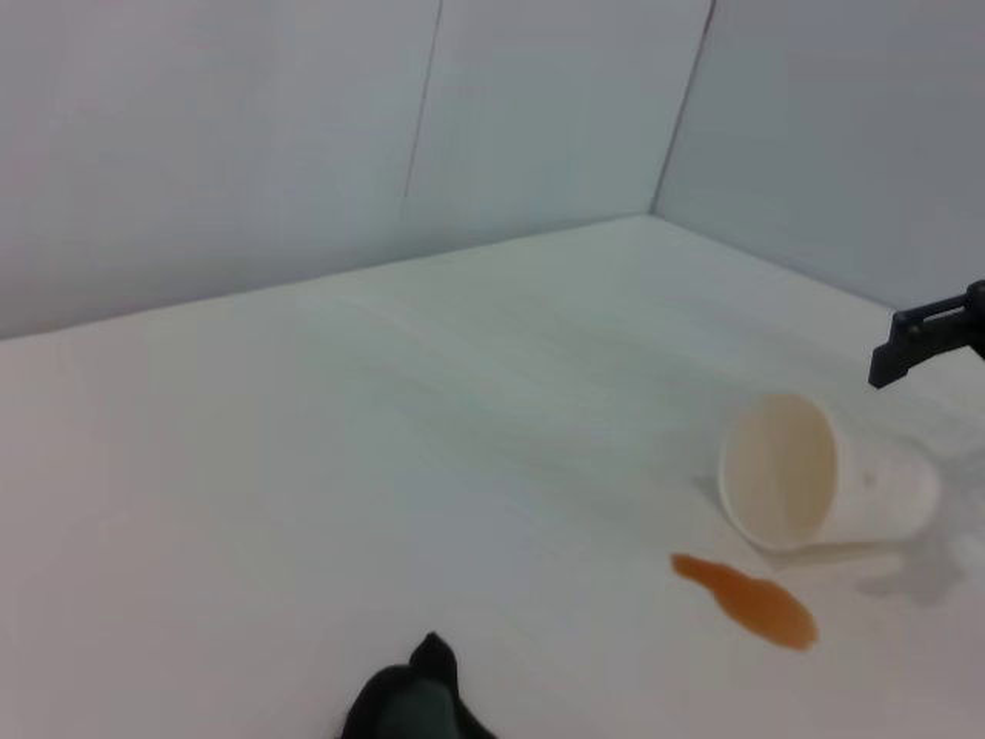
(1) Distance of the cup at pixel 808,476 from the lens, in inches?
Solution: 16.4 in.
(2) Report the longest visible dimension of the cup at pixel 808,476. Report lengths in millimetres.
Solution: 108 mm.
